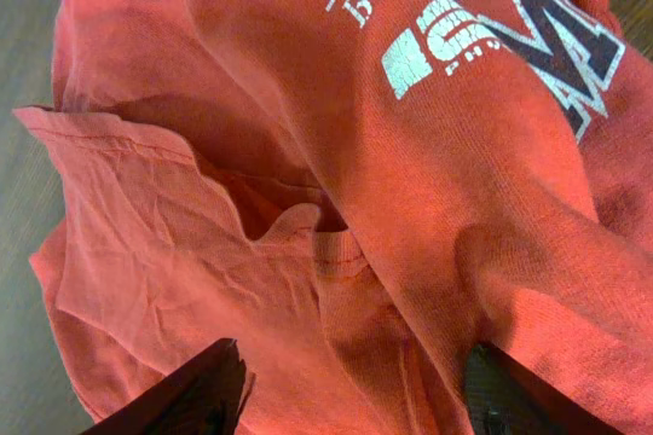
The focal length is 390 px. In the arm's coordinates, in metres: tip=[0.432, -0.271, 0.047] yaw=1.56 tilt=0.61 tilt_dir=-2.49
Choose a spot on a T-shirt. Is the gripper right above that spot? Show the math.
T-shirt: at (386, 181)
Going straight down, the gripper lands at: (386, 334)
Gap right in the picture ≈ 0.008 m
Gap up in the picture ≈ 0.044 m
Picture right, in the arm's axes = (cos(yaw), sin(yaw)) = (cos(1.56), sin(1.56)) = (0.011, 1.000)
Picture up, in the arm's axes = (-sin(yaw), cos(yaw)) = (-1.000, 0.011)
Move = gap right · picture right + gap up · picture up = 0.008 · (0.011, 1.000) + 0.044 · (-1.000, 0.011) = (-0.044, 0.008) m
New position = tip + move = (0.432, -0.271) + (-0.044, 0.008) = (0.388, -0.263) m
Distance to move = √((-0.044)² + 0.008²) = 0.045 m
Lined up (within 0.02 m)? 0.045 ≥ 0.02, so no
